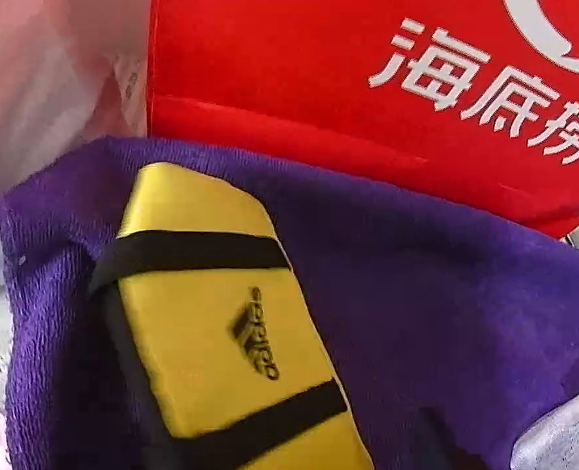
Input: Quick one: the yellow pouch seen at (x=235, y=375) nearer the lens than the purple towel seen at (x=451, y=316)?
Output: yes
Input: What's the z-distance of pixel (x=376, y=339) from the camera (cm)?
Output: 15.2 cm
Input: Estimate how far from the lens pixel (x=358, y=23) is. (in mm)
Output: 98 mm
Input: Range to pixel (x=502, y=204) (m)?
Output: 0.164 m
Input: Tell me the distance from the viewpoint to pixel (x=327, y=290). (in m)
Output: 0.153 m
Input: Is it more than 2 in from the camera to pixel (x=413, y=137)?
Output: yes
